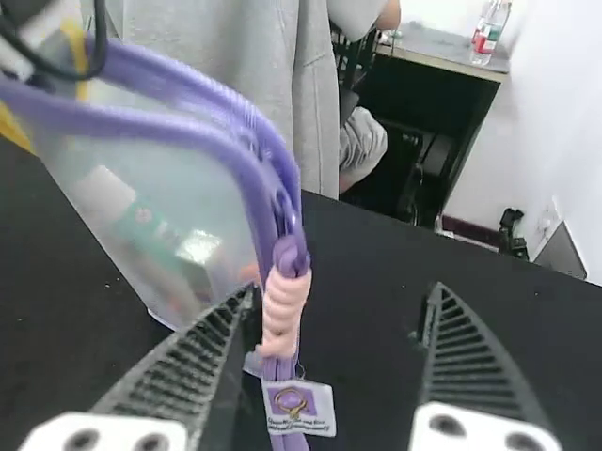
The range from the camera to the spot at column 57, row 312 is 283 mm.
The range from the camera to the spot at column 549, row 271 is 422 mm.
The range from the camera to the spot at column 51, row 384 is 245 mm.
